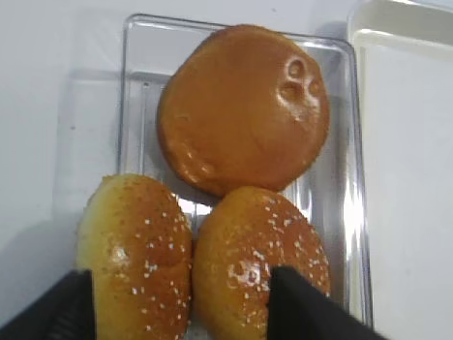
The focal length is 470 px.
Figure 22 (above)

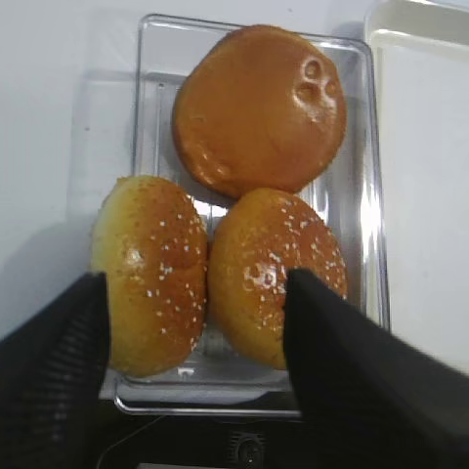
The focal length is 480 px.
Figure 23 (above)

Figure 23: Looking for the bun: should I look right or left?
left
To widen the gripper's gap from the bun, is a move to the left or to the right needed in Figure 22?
right
